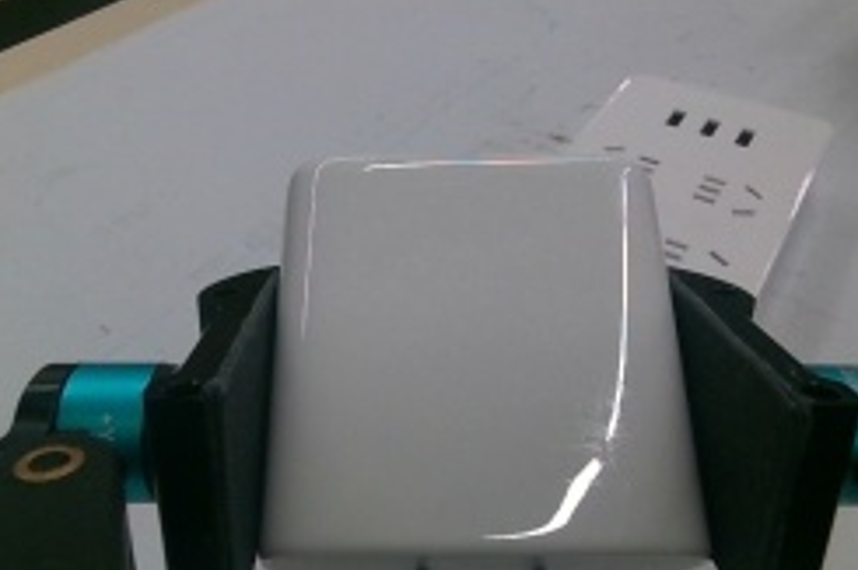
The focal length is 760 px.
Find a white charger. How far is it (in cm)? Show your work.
Location: (485, 435)
Edges: (271, 442), (691, 442)
Apparent span = 691 - 271 = 420 px
Real span ≈ 5.1 cm
Depth = focal length * real span / apparent span = 760 * 5.1 / 420 = 9.2 cm
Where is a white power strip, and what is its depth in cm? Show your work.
Location: (726, 152)
Edges: (580, 132), (797, 211)
Apparent span = sqrt((797 - 580)^2 + (211 - 132)^2) = 231 px
Real span ≈ 8.7 cm
Depth = focal length * real span / apparent span = 760 * 8.7 / 231 = 28.6 cm
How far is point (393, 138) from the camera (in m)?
0.369
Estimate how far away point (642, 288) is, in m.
0.099
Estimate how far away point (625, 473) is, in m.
0.089
